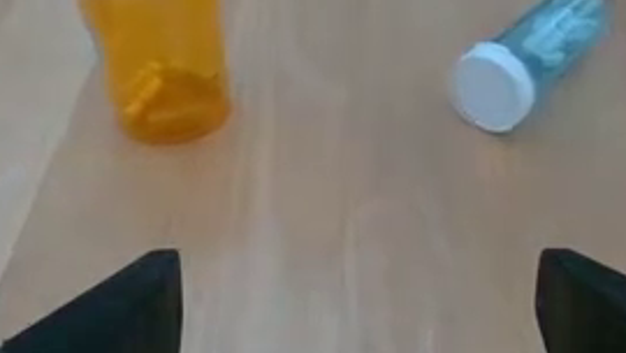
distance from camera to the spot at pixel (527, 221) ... 20.8 cm.
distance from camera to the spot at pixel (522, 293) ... 19.2 cm.
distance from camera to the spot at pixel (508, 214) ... 21.1 cm.
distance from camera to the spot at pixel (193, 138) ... 23.9 cm.
